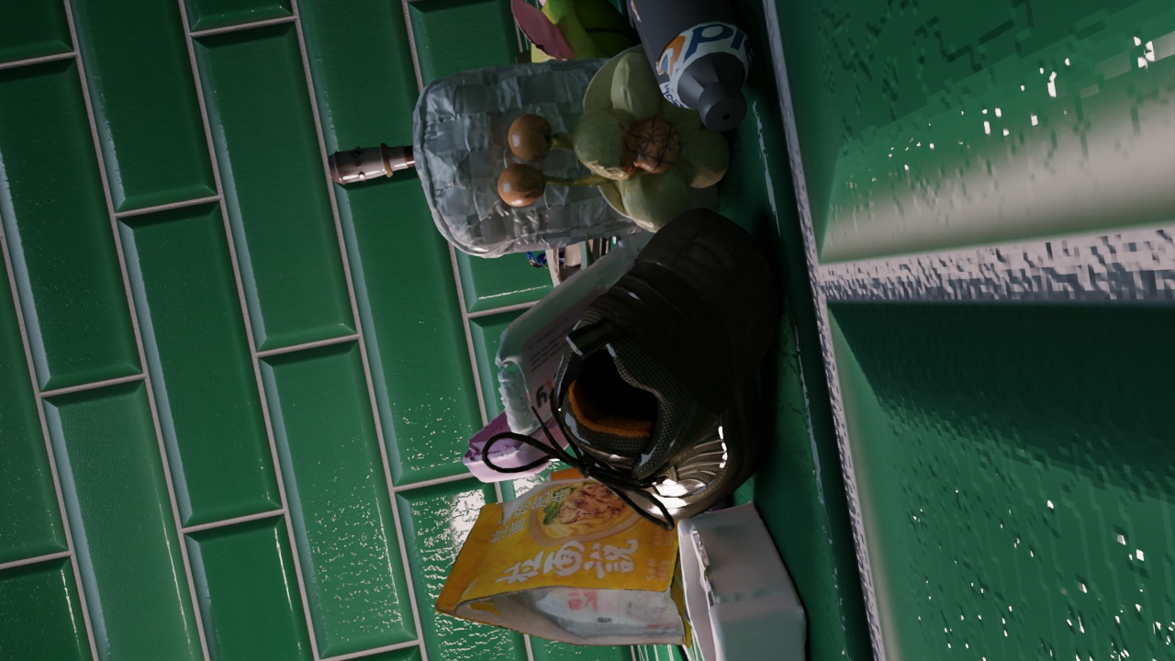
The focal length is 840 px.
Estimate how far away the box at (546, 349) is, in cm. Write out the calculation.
Edges: (624, 237), (525, 476)
Real size: about 16.9 cm
Apparent size = sqrt((624 - 525)^2 + (476 - 237)^2) = 259 px
Distance from the camera = focal length * real size / apparent size = 840 * 16.9 / 259 = 54.8 cm
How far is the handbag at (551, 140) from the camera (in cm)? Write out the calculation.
Edges: (421, 186), (724, 136)
Real size: about 17.3 cm
Apparent size = sqrt((724 - 421)^2 + (186 - 136)^2) = 307 px
Distance from the camera = focal length * real size / apparent size = 840 * 17.3 / 307 = 47.3 cm
